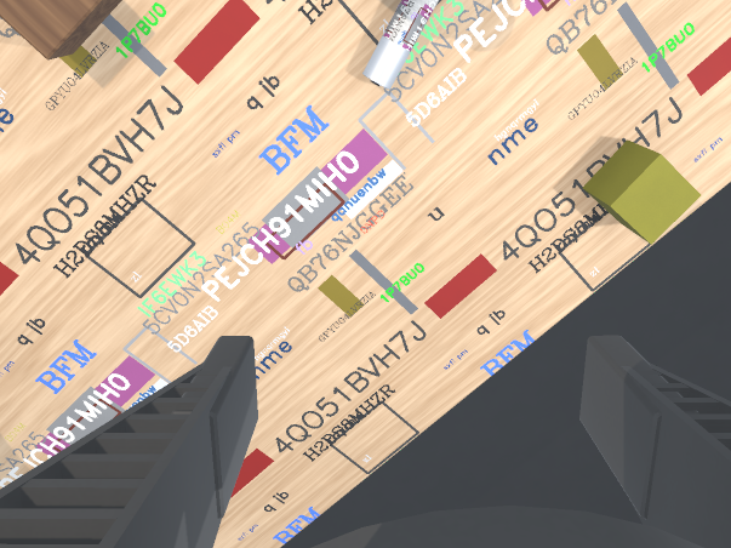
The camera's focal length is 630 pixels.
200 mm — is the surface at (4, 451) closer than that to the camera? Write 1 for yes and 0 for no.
0
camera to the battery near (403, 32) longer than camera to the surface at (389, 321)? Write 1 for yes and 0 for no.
0
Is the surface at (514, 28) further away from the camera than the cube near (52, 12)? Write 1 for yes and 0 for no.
1
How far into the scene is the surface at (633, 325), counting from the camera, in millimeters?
That's 1507 mm.
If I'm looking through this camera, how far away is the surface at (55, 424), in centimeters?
Its depth is about 44.4 cm.
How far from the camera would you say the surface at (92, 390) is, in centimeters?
Its depth is about 43.6 cm.
